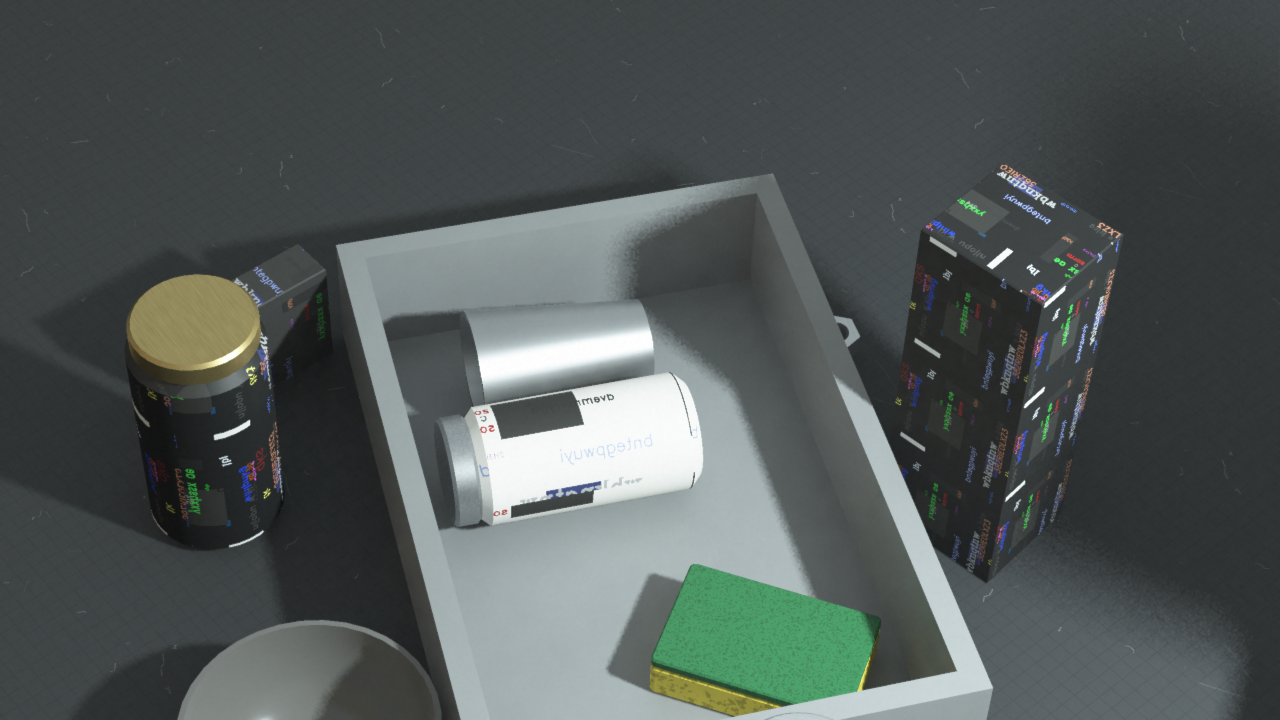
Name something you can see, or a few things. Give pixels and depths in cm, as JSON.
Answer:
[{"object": "box", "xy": [999, 364], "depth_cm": 135.0}, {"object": "jar", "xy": [205, 411], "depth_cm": 137.6}]

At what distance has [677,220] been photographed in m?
1.559

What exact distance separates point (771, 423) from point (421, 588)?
257 millimetres

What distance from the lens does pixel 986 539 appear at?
1.441 metres

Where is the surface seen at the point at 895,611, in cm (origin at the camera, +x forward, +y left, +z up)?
(142.4, -13.6, -13.4)

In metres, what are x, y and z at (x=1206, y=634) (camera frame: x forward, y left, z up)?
(1.445, -0.306, -0.148)

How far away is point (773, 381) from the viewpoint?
155.7 cm

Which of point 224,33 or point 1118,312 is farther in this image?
point 224,33

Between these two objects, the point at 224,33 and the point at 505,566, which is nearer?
the point at 505,566

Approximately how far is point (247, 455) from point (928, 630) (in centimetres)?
36.9

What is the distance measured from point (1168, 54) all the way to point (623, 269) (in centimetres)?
43.3

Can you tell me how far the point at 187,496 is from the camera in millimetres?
1427

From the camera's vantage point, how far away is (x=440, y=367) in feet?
5.111

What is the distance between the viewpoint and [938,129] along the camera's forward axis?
1.713 m

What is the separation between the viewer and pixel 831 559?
146.9cm

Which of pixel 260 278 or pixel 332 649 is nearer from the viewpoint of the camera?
pixel 332 649

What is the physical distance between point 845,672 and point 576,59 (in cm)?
53.4

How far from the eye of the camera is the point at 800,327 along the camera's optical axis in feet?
4.973
